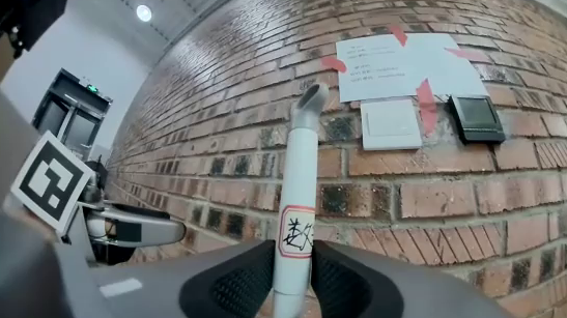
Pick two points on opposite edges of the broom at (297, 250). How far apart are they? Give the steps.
Real size ≈ 2.4 cm
Edge pixels: (274, 249), (311, 252)
Apparent size = √((311 − 274)² + (252 − 249)²) = 37 px
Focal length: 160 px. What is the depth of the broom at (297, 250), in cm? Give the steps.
Depth = focal length × real size ÷ apparent size = 160 × 2.4 ÷ 37 = 10.4 cm
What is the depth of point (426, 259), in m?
0.147
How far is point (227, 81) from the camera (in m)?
0.494
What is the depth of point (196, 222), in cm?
33.0
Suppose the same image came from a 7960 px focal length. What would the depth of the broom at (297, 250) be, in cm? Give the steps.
Depth = focal length × real size ÷ apparent size = 7960 × 2.4 ÷ 37 = 516.3 cm
